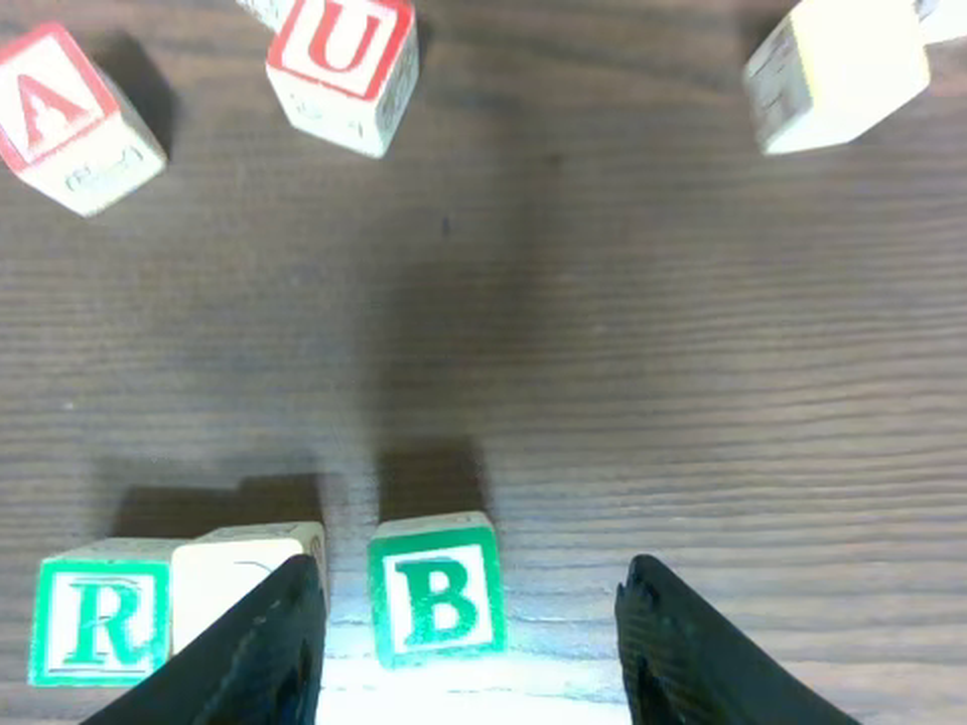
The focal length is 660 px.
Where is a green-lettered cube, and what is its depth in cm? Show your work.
Location: (434, 552)
Endpoints: (370, 597), (500, 582)
Size in the image = sqrt((500 - 370)^2 + (597 - 582)^2) = 131 px
Actual size: about 3.0 cm
Distance = focal length * actual size / size in the image = 660 * 3.0 / 131 = 15.1 cm
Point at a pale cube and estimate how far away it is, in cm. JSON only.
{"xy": [837, 69], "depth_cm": 16.7}
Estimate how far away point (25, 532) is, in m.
0.177
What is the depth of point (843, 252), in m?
0.195
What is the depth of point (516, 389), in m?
0.187
